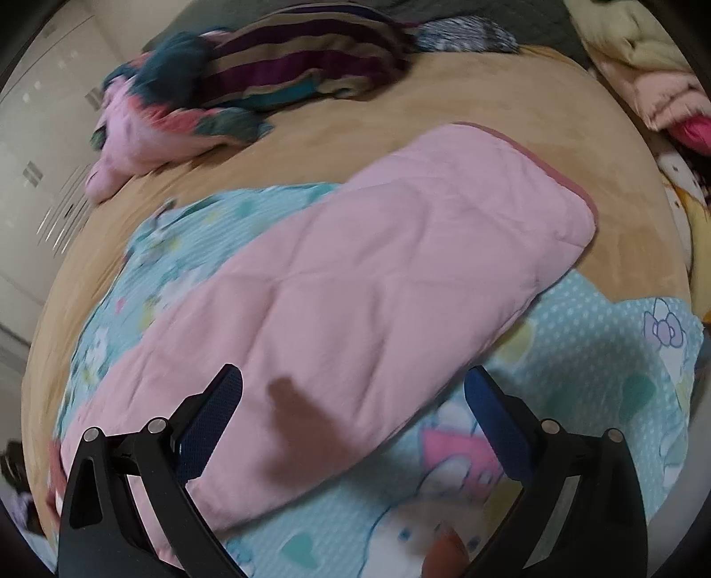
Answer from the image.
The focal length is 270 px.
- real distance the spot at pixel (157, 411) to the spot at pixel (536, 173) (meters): 0.270
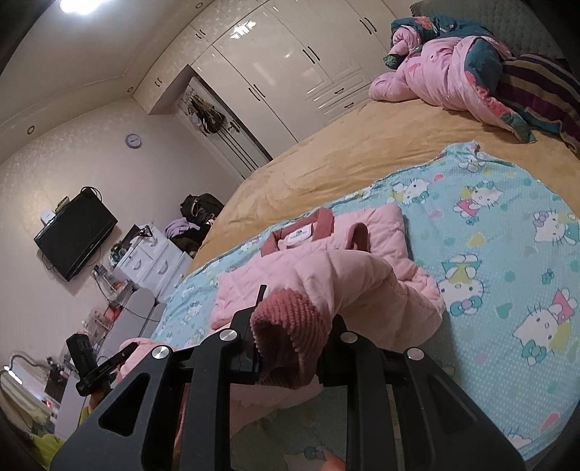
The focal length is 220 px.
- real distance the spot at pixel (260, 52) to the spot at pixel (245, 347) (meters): 2.846
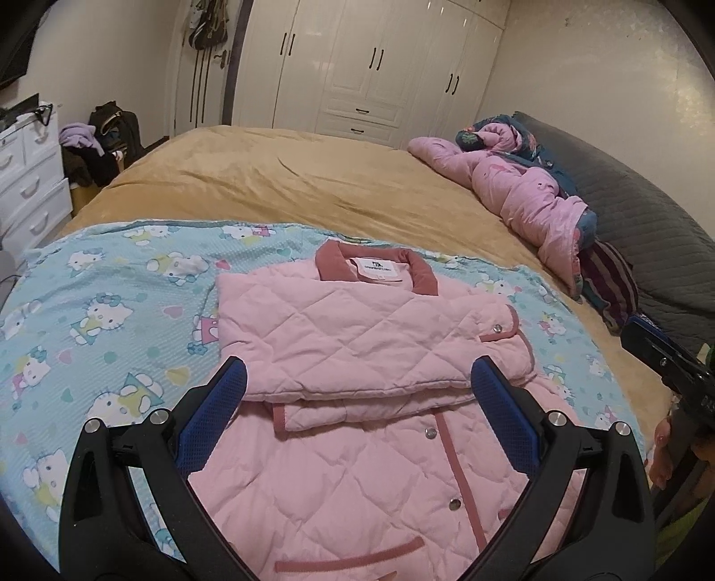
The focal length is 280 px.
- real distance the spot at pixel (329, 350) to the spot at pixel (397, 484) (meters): 0.171
